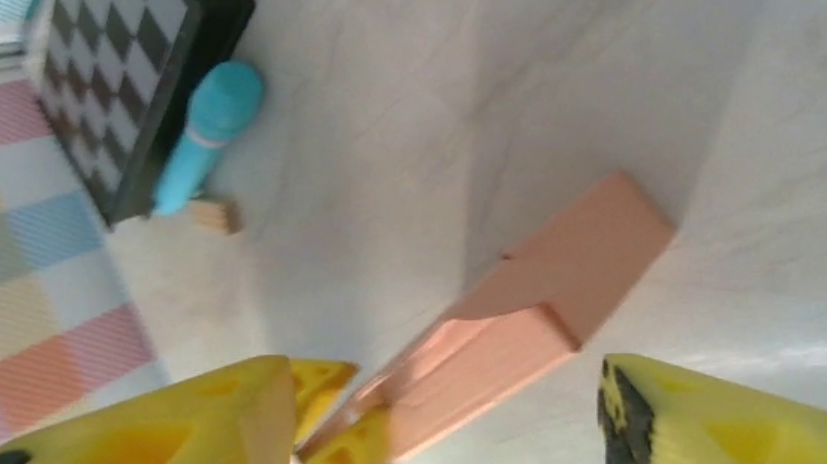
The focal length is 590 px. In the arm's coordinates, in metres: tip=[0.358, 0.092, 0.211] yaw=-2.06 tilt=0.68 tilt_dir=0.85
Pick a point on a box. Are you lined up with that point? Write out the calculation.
Box: at (570, 288)
Spot straight below the gripper: (741, 125)
Gap right in the picture ≈ -0.033 m
Gap up in the picture ≈ -0.047 m
Picture right, in the arm's axes = (cos(yaw), sin(yaw)) = (cos(-2.06), sin(-2.06)) = (-0.470, -0.883)
Picture up, in the arm's axes = (-sin(yaw), cos(yaw)) = (0.883, -0.470)
Move = gap right · picture right + gap up · picture up = -0.033 · (-0.470, -0.883) + (-0.047) · (0.883, -0.470) = (-0.026, 0.051) m
Target = tip + move = (0.358, 0.092) + (-0.026, 0.051) = (0.332, 0.143) m
Length of the move = √((-0.026)² + 0.051²) = 0.057 m
Lined up (within 0.02 m)? 0.057 ≥ 0.02, so no
